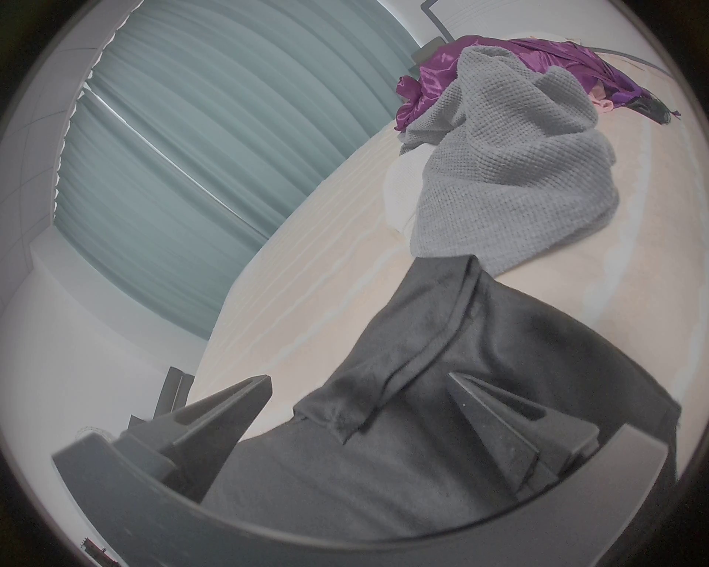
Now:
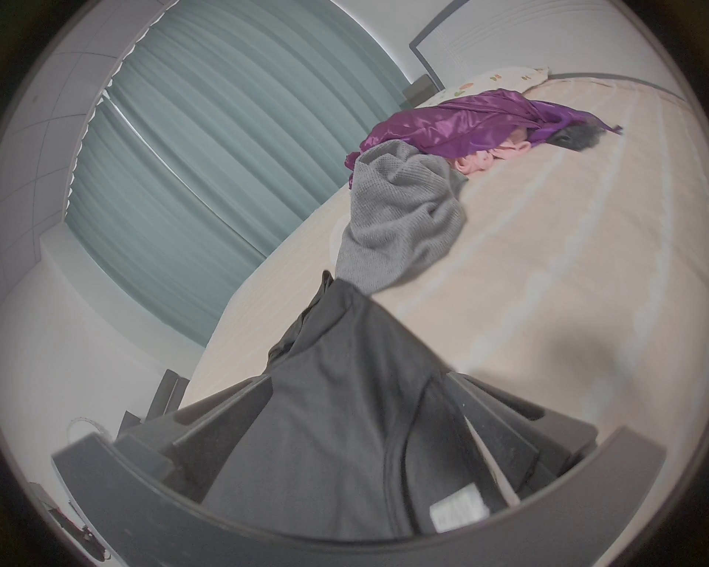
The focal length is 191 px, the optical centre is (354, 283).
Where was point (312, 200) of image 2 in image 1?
[318, 176]
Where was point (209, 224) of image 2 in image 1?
[204, 208]
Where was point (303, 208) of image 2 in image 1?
[308, 185]
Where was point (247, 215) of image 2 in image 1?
[245, 195]
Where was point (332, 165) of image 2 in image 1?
[338, 135]
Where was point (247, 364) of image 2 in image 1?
hidden
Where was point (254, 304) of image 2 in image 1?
[260, 294]
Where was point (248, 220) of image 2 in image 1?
[247, 201]
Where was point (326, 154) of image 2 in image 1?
[332, 123]
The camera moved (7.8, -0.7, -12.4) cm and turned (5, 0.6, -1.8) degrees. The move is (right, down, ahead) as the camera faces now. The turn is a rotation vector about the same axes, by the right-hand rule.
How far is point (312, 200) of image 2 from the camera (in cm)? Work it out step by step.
Same point in image 1: (318, 176)
Lens distortion: too large to triangulate
Depth by eye ≈ 135.3 cm
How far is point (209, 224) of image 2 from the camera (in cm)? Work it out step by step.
Same point in image 1: (204, 208)
Lens distortion: too large to triangulate
Depth by eye ≈ 129.1 cm
